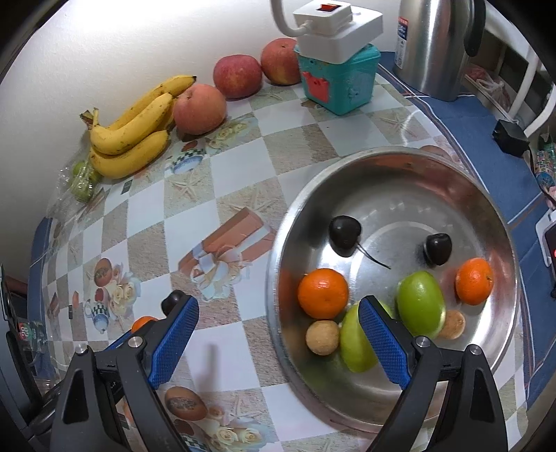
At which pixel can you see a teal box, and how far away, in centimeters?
(338, 81), 16.7 centimeters

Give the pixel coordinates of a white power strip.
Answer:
(337, 27)

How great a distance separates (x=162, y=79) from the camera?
244 mm

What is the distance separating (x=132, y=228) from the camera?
0.220 metres

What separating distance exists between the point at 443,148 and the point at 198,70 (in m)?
0.376

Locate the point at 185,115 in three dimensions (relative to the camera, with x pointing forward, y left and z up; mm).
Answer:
(208, 110, 149)

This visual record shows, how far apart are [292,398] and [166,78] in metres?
0.459

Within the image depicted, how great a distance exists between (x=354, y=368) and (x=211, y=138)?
28.2 cm

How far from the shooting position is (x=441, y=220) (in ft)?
0.509

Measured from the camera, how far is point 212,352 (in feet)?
0.530

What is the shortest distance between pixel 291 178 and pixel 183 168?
0.136 metres

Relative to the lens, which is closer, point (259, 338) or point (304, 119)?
point (259, 338)

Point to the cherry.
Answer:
[172, 299]

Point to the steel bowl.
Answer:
(484, 196)

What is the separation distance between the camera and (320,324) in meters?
0.134

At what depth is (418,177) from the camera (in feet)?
0.520

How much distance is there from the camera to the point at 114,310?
0.639ft

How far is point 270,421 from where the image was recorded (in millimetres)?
131

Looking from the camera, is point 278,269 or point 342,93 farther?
point 342,93

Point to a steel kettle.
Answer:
[431, 45]

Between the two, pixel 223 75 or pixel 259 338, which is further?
pixel 223 75

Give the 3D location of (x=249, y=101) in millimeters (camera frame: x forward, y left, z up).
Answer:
(257, 39, 196)
